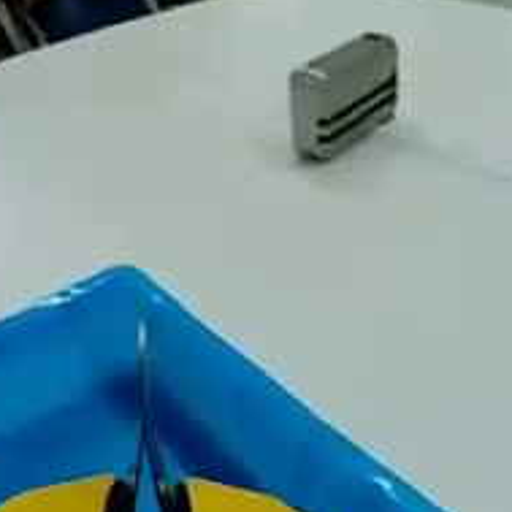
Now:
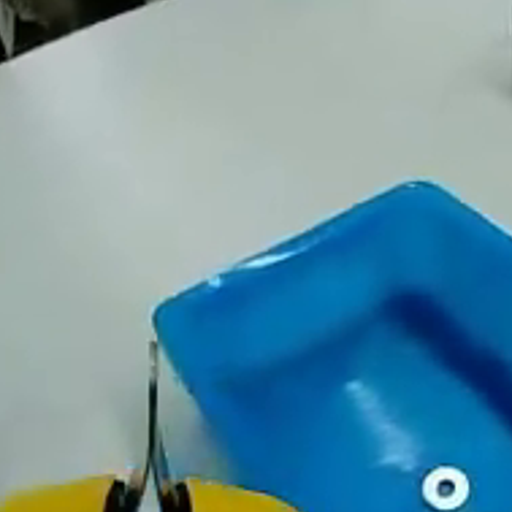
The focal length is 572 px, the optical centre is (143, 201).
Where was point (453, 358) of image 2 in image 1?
[167, 436]
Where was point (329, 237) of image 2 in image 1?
[28, 321]
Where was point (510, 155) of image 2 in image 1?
[271, 228]
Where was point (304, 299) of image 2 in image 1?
[11, 379]
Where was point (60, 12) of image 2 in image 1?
out of view
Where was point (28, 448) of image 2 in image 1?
out of view
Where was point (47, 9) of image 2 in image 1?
out of view
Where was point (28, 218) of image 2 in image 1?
out of view
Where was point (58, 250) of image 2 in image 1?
out of view
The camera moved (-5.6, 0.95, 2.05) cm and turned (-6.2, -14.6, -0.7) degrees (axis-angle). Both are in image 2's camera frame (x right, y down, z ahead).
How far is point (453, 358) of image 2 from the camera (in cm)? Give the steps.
Same point in image 1: (167, 436)
Lens distortion: too large to triangulate
Depth: about 18.9 cm
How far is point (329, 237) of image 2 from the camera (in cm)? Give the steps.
Same point in image 1: (28, 321)
Lens distortion: too large to triangulate
Depth: about 19.9 cm
